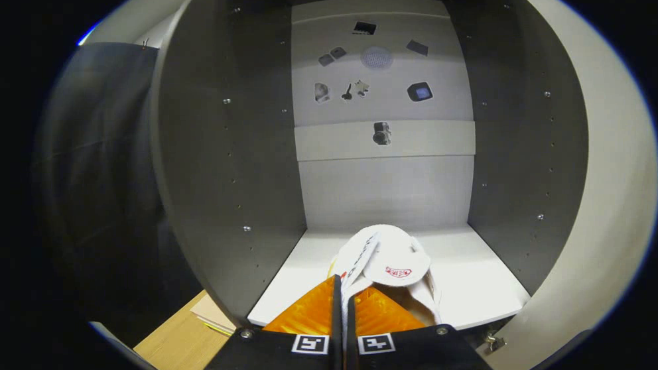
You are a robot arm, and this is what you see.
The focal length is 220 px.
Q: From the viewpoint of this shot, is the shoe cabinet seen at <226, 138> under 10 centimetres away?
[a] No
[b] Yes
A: [a]
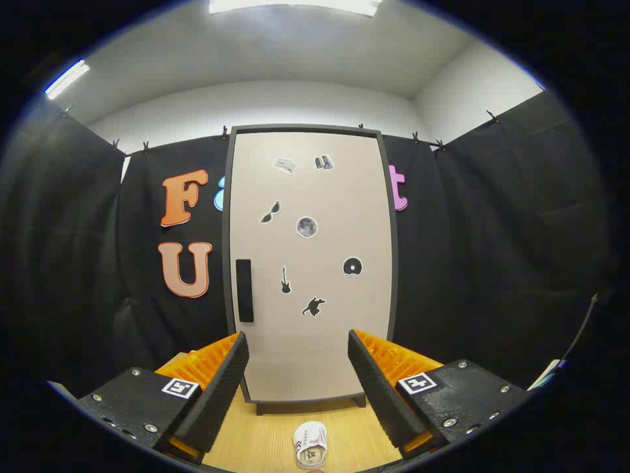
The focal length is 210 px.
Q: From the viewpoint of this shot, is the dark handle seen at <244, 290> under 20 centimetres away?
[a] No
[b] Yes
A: [a]
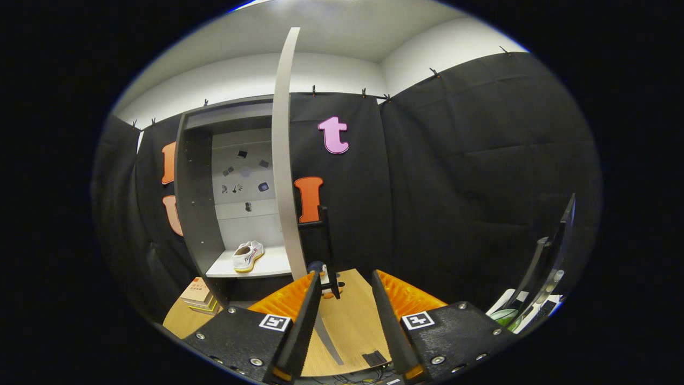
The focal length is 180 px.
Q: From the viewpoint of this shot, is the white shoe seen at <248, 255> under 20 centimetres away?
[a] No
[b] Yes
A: [a]
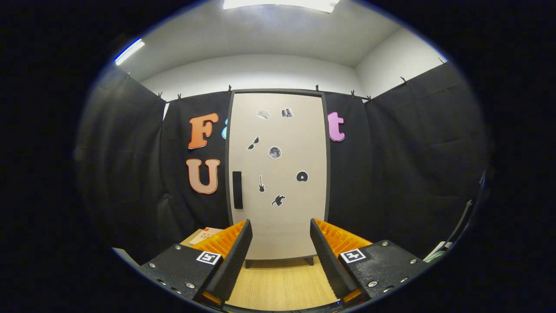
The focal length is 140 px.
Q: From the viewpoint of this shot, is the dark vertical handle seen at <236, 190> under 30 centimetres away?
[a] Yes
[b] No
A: [b]
